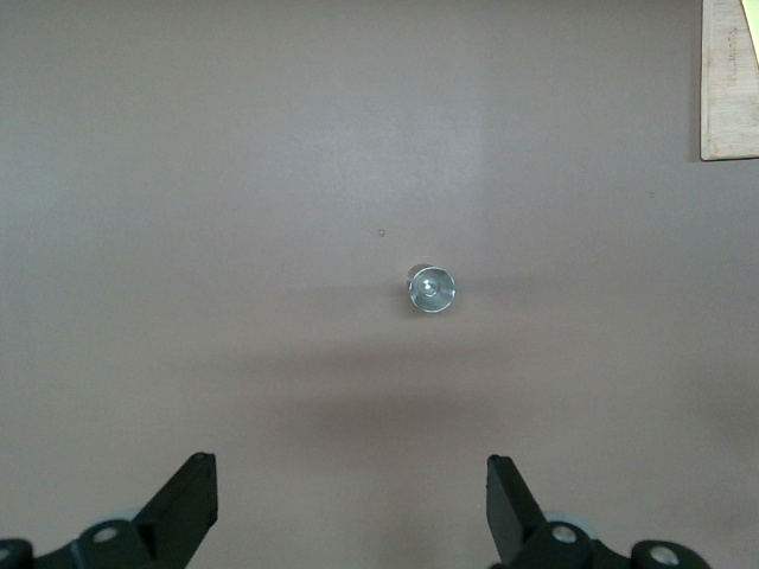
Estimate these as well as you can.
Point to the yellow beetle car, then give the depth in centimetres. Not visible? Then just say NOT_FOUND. NOT_FOUND
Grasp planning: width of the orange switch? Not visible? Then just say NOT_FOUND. NOT_FOUND
